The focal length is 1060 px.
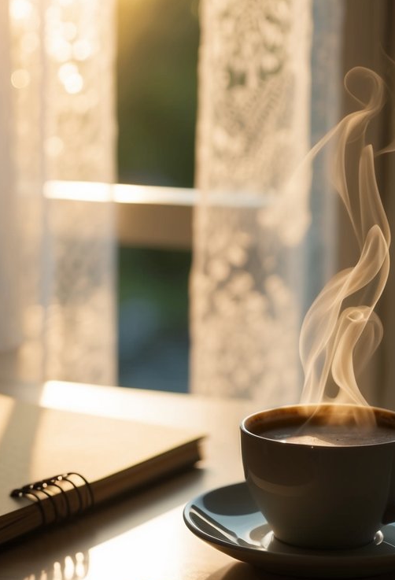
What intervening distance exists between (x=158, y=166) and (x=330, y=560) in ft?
5.30

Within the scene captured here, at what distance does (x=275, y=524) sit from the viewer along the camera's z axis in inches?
27.8

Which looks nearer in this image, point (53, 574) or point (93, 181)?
point (53, 574)

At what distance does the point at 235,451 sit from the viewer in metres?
1.00

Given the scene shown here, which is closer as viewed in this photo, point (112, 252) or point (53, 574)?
point (53, 574)

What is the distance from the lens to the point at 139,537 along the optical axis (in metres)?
0.79

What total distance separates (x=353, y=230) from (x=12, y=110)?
65cm

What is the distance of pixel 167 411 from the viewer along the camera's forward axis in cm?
113

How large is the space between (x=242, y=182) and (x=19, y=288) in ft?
1.54

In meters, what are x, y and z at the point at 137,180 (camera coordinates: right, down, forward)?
(-0.12, -0.23, 2.20)

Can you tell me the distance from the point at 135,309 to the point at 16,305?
1.67 ft

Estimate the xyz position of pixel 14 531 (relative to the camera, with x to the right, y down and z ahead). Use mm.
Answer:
(-132, 175, 762)

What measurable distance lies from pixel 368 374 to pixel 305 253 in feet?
0.81

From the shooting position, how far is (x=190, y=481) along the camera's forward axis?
912mm

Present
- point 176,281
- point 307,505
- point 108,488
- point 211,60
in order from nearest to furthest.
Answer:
point 307,505 → point 108,488 → point 211,60 → point 176,281

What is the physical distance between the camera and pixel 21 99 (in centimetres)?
194

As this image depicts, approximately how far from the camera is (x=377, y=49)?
69.9 inches

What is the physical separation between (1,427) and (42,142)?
1.00 meters

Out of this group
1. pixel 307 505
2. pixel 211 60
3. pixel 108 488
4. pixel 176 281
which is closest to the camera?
pixel 307 505

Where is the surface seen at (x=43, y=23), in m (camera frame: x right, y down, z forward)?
(-0.27, -0.46, 1.86)

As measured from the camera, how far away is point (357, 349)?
1831 mm

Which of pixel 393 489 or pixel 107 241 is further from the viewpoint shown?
pixel 107 241

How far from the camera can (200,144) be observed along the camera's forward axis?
181 cm
